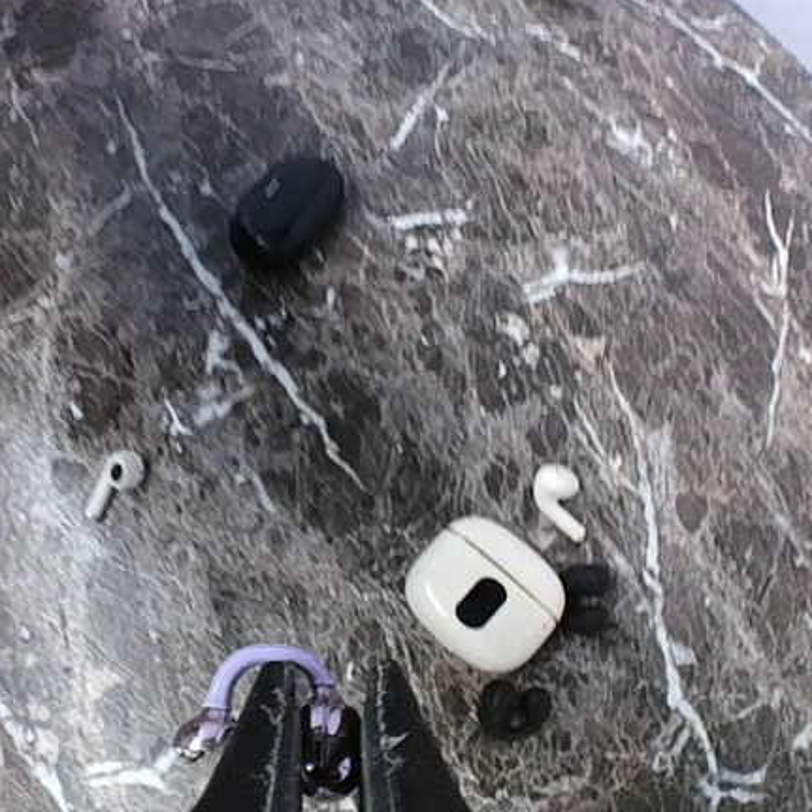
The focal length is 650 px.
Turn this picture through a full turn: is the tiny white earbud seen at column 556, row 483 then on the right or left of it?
right

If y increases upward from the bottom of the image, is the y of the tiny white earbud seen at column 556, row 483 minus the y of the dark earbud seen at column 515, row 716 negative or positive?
positive

